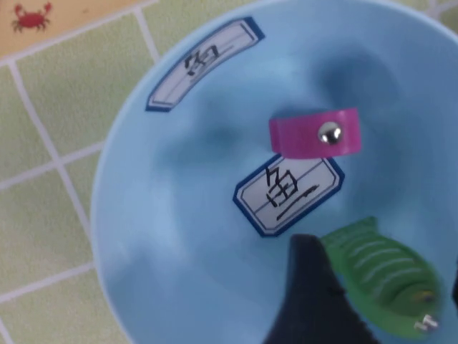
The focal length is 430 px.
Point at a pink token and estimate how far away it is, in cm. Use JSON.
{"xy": [315, 132], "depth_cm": 12.0}
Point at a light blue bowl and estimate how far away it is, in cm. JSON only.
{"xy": [164, 236], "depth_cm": 15.5}
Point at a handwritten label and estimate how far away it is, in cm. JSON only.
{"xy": [287, 193], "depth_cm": 16.1}
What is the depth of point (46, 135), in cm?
15.8
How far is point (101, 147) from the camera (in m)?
0.159
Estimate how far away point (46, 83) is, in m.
0.155
